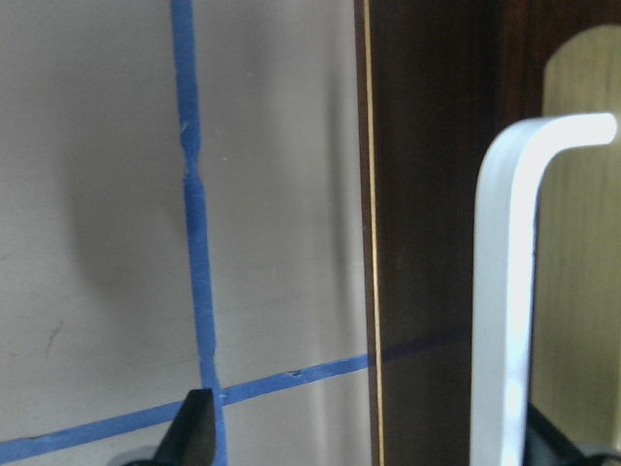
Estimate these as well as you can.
Along the viewing direction, how far away is the surface at (230, 176)? Reply in plain English.

From where the picture was taken, the surface at (230, 176) is about 23 cm away.

Report the depth value at the surface at (96, 385). Reply in plain English.

The surface at (96, 385) lies at roughly 22 cm from the camera.

Does the surface at (325, 449) appear deeper in the image than the surface at (538, 221)? (yes/no)

Yes

